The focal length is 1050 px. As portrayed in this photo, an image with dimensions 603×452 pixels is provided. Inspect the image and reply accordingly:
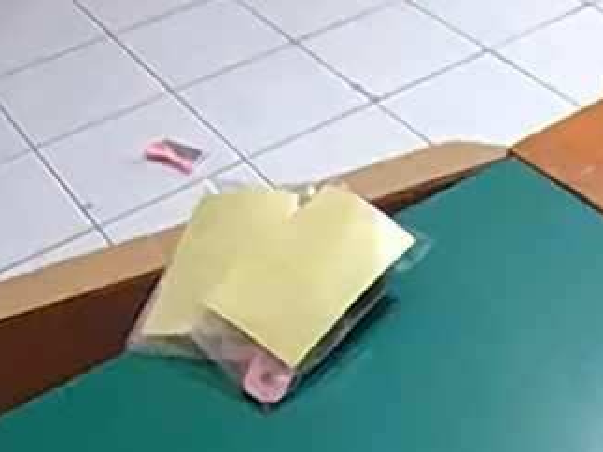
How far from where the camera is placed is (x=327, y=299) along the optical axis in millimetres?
492

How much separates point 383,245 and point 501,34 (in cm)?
181.3

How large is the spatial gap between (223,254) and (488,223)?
0.134 metres

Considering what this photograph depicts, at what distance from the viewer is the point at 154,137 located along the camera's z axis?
211.8 centimetres

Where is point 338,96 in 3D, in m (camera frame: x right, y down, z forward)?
(0.076, -0.264, 2.121)

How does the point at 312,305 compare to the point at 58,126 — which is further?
the point at 58,126

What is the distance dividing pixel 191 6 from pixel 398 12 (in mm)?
537

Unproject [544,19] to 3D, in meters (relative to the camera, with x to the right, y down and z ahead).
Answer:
(0.523, -0.445, 2.210)

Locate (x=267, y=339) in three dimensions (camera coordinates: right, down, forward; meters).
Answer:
(-0.015, 0.052, 0.490)

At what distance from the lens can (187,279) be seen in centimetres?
52.6

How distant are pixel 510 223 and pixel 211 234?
15.4 centimetres

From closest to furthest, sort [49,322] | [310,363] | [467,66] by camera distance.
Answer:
[310,363] < [49,322] < [467,66]

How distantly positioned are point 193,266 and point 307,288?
0.068 m

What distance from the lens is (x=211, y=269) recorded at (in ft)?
1.710

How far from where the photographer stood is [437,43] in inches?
83.58

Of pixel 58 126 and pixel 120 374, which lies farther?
pixel 58 126

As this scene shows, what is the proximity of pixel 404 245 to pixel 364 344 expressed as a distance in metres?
0.054

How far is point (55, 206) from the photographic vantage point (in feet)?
6.577

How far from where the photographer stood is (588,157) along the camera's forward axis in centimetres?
59.0

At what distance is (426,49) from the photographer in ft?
6.979

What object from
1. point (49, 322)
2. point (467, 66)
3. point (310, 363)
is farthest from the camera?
point (467, 66)

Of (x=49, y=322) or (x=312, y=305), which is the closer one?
(x=312, y=305)
